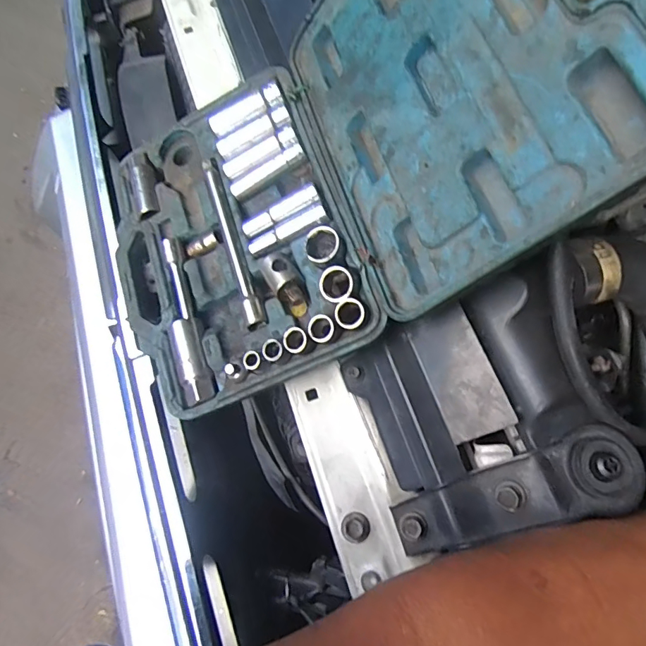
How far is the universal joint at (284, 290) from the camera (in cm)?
31.4
